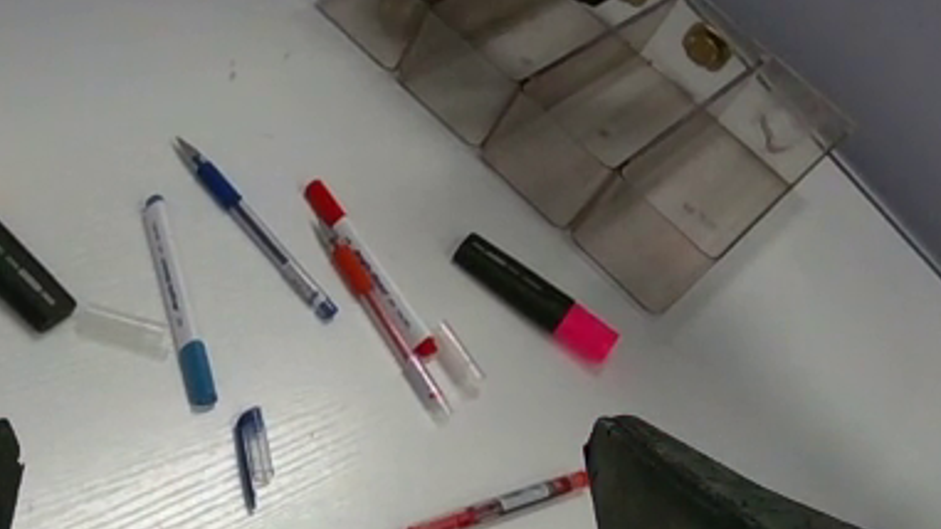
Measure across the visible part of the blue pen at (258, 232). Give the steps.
Actual size ≈ 13.5 cm
Edges: (177, 138), (332, 318)
Size in the image = √((332 - 177)² + (318 - 138)²) = 238 px
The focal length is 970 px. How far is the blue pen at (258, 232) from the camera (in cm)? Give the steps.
Distance from the camera = focal length · actual size / size in the image = 970 · 13.5 / 238 = 55.0 cm
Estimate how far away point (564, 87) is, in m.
0.663
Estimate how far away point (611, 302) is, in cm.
58.6
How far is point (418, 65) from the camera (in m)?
0.622
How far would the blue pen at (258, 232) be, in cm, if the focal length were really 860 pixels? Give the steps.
Distance from the camera = focal length · actual size / size in the image = 860 · 13.5 / 238 = 48.8 cm
